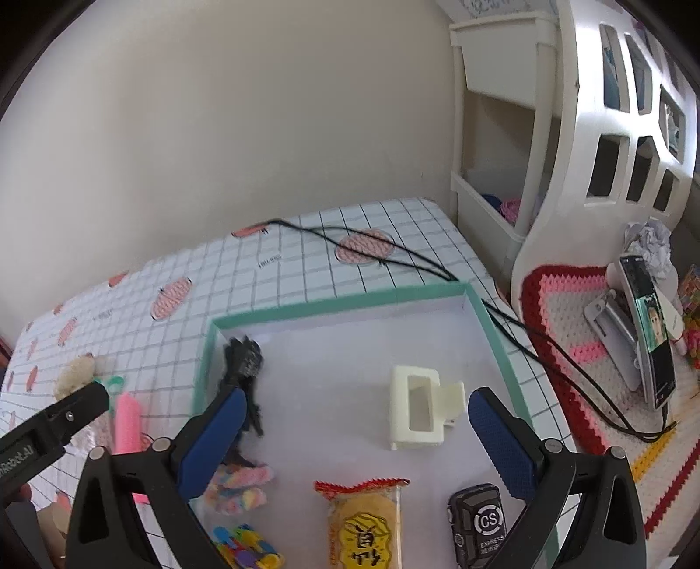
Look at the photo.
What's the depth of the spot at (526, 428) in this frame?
0.069 meters.

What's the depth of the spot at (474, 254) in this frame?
0.278 meters.

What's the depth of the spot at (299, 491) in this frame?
0.146 meters.

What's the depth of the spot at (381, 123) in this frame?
0.345 meters.

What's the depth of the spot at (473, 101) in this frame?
0.314 meters.

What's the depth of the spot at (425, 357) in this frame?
0.199 meters.

